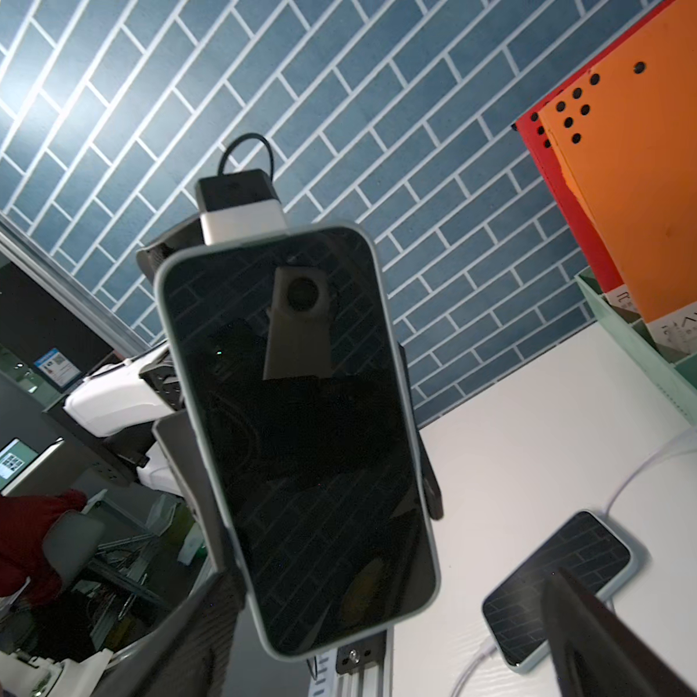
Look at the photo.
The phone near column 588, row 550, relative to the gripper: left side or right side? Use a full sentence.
To center on the phone near column 588, row 550, the arm must translate right.

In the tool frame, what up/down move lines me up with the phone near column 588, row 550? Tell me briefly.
You'd move 22.8 cm down.

